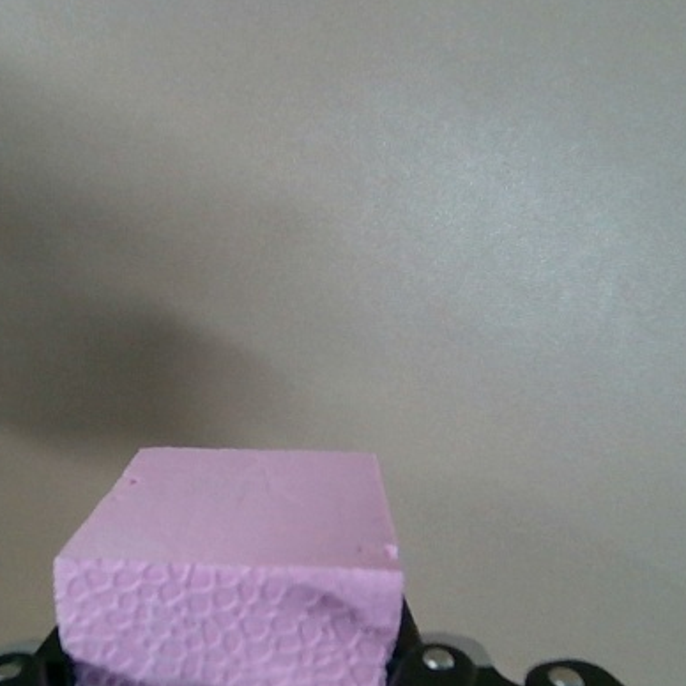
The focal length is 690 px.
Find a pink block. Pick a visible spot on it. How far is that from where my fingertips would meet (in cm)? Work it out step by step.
Where the fingertips would meet: pixel (245, 591), depth ≈ 16.4 cm
Pink block: pixel (228, 587), depth ≈ 11.3 cm
Ahead = object depth - fingertip depth = 11.3 - 16.4 = -5.1 cm
Right of the fingertips ≈ 0.1 cm
Down from the fingertips ≈ -1.9 cm
Distance = √(ahead² + right² + down²) = √((-5.1)² + 0.1² + (-1.9)²) = 5.4 cm
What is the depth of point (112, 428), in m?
0.311
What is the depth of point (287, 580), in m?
0.113
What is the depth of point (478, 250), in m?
0.293
